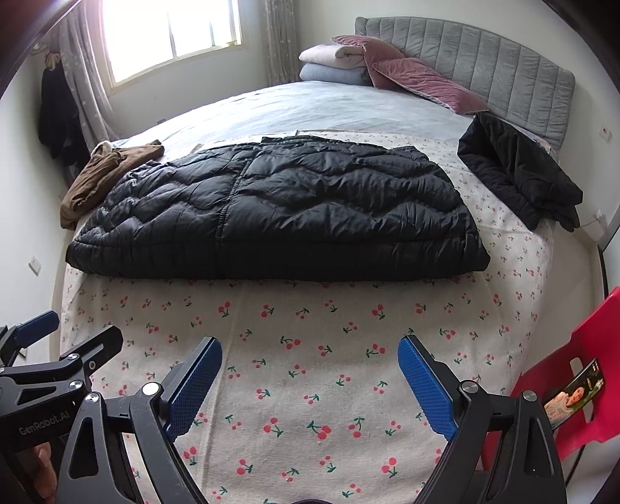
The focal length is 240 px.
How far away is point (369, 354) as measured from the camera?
0.201m

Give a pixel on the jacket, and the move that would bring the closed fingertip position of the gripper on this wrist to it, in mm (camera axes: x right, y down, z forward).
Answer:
(279,209), offset (-32, -96, 100)

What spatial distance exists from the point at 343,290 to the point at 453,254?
0.123 meters

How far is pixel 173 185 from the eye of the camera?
26.6 cm

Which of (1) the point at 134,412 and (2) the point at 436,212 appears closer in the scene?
(1) the point at 134,412

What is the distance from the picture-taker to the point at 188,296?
0.791 ft

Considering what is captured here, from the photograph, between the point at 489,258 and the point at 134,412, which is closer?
the point at 134,412

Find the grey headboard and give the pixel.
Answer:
[496, 62]

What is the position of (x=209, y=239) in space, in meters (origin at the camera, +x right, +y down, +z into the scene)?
(-0.099, -0.029, 0.216)

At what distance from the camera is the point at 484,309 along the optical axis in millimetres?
219

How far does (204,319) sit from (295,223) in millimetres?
134

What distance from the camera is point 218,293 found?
24.4 centimetres

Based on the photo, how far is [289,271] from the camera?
0.230 metres

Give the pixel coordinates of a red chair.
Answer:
(599, 336)

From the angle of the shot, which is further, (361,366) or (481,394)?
(361,366)

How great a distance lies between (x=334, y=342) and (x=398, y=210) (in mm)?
148

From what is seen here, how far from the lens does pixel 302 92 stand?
1036 mm

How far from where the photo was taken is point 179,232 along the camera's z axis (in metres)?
0.217

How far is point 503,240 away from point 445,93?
1.145 metres

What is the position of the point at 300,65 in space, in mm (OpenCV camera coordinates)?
(-109, -2244, 1904)
